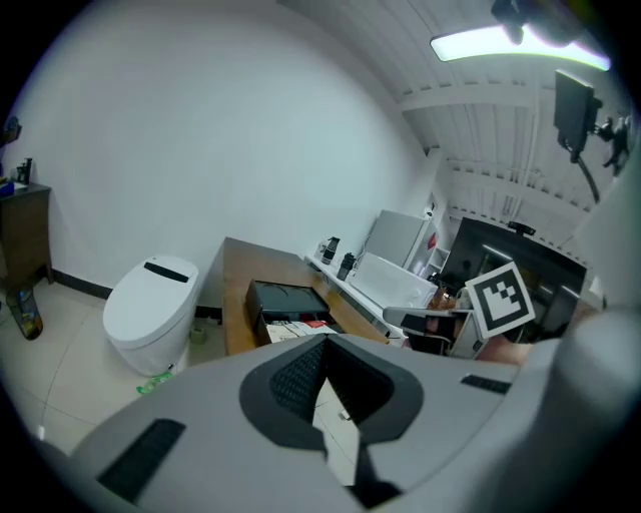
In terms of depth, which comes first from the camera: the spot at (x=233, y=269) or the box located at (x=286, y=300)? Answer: the box located at (x=286, y=300)
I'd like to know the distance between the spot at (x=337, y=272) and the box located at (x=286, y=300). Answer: about 809 mm
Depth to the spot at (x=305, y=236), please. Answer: about 1297 mm
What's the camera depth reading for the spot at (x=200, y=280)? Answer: about 950 mm
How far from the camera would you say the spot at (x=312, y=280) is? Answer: about 911 mm
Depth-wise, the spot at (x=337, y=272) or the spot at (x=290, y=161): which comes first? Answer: the spot at (x=290, y=161)
